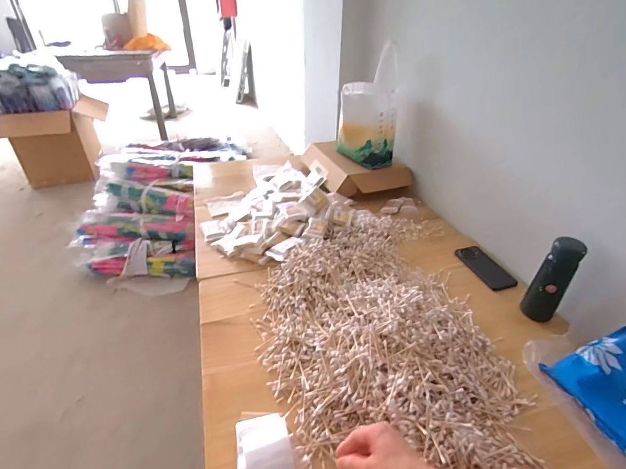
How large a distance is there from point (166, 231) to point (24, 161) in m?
1.497

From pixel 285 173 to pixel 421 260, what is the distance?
58.6 cm

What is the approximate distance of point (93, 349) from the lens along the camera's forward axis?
3.960ft

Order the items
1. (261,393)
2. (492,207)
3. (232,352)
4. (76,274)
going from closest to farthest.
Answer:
(261,393), (232,352), (492,207), (76,274)

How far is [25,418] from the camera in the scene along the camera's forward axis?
100.1 centimetres

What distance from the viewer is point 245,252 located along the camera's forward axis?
84.3 cm

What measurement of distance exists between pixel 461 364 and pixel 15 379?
1.351 metres

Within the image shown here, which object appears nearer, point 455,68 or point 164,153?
point 455,68

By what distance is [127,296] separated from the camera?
1.381 m

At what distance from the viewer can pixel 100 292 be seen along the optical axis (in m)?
1.399

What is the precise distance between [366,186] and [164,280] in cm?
95.4

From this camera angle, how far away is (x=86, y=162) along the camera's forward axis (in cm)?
224.5

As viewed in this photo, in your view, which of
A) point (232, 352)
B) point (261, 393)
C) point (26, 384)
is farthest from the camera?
point (26, 384)

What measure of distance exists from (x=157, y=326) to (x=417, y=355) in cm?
106.4

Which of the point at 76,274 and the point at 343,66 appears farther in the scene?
the point at 76,274

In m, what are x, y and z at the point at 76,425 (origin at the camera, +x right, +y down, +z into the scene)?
(-0.689, 0.556, 0.984)

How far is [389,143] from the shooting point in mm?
1040

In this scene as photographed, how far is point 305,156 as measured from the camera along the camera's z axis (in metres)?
1.260

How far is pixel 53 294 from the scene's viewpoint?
139.2 cm

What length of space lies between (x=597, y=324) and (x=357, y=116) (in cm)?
77.7

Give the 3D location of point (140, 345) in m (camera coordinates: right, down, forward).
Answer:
(-0.625, 0.401, 1.223)

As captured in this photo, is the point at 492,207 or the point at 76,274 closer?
the point at 492,207

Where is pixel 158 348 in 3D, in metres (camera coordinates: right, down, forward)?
(-0.552, 0.409, 1.207)
